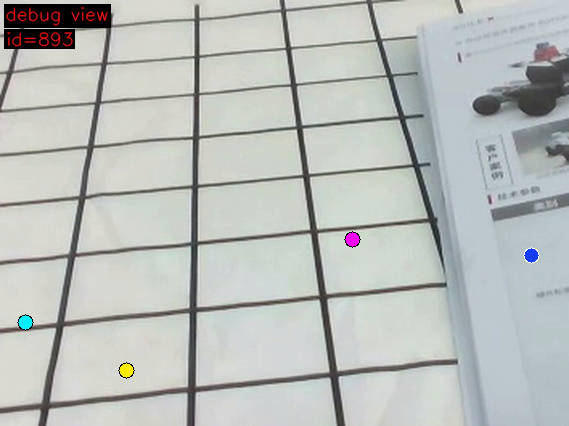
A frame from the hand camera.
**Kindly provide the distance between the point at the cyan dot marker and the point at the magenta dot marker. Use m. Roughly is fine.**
0.13 metres

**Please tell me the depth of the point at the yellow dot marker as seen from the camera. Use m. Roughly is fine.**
0.36 metres

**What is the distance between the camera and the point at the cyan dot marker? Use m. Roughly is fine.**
0.38 metres

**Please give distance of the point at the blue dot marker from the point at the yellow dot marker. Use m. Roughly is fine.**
0.16 metres

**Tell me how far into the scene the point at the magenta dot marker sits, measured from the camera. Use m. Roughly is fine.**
0.40 metres

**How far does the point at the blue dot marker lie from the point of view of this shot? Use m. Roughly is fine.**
0.37 metres

